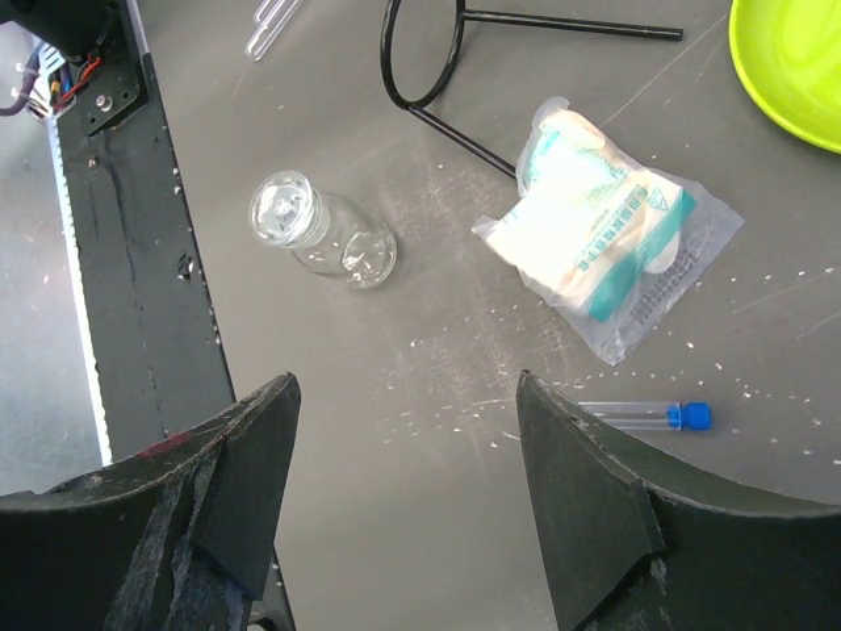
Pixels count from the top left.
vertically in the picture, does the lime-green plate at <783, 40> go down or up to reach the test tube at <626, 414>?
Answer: Down
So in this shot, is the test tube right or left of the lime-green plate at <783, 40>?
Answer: Left
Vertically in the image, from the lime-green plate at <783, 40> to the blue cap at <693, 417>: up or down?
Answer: Down
